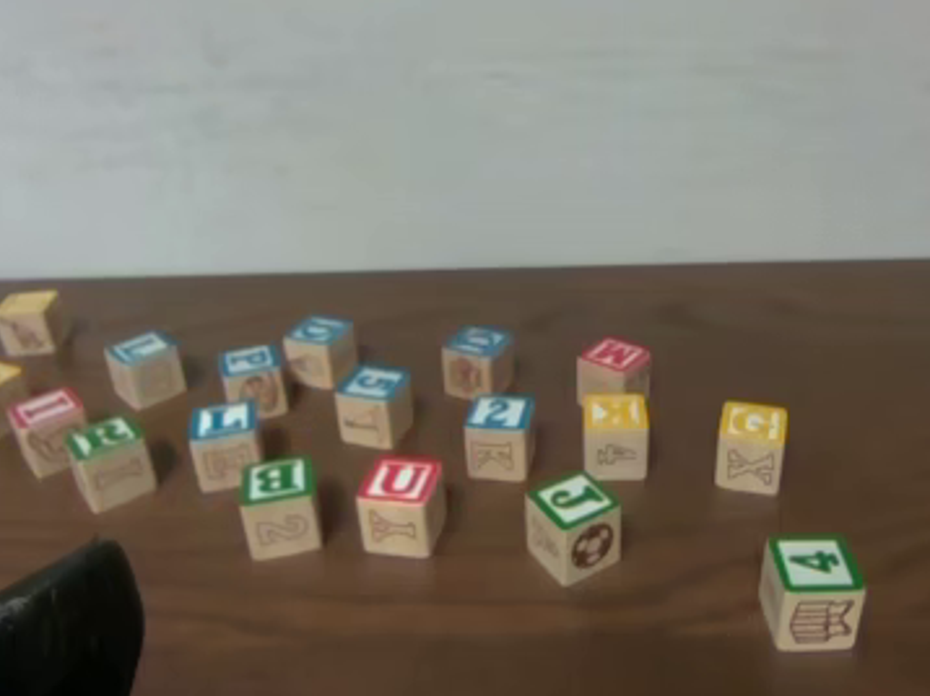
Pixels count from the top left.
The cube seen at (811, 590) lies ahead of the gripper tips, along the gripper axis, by 16.5 cm.
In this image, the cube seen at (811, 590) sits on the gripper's right.
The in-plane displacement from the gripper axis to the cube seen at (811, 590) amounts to 9.3 cm right and 14.9 cm down.
